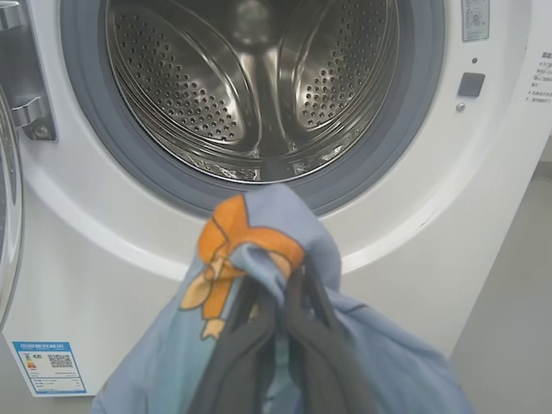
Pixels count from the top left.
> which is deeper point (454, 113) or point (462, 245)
point (462, 245)
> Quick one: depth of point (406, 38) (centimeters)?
36.3 cm
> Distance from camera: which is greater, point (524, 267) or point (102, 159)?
point (524, 267)
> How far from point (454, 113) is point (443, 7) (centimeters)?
10.2 cm
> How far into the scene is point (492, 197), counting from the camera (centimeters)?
42.8 cm
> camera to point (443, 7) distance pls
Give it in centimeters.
33.9 cm
